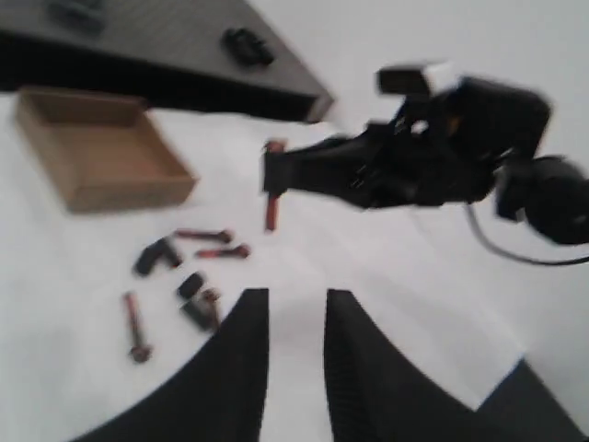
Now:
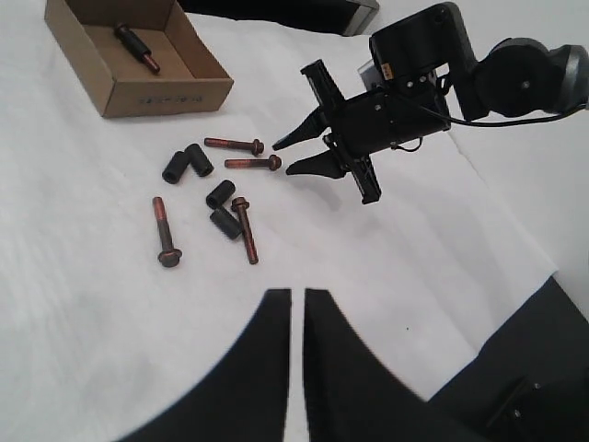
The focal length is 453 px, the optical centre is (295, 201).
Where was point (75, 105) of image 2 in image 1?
[45, 205]
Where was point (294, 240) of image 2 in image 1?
hidden
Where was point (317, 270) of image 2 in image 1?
[289, 356]
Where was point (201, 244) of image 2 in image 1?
[171, 338]
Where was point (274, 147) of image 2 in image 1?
[245, 234]
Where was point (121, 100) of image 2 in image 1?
[87, 199]
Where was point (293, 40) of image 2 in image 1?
[255, 128]
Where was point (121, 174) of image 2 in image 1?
[91, 272]
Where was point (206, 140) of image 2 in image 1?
[175, 232]
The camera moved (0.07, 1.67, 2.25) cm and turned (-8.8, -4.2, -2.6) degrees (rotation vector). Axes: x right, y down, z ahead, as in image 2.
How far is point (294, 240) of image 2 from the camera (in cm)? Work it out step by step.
In image 1: hidden, so can't triangulate
Depth ≈ 50.3 cm
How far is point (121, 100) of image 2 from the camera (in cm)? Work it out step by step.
In image 1: (87, 199)
Lens distortion: small
With the camera's turn undone = (87, 199) rotated by (8.8, 4.2, 2.6) degrees = (125, 121)
Shift in y = 121 - 100 = 21 px
Pixels from centre = 121 - 201 = -80 px
Depth = (focal length × move down - pixels from centre × move ahead) / shift = (453 × 1.67 - (-80) × 2.25) / 21 = (756.51 - (-180)) / 21 = 936.51 / 21 = 44.6 cm
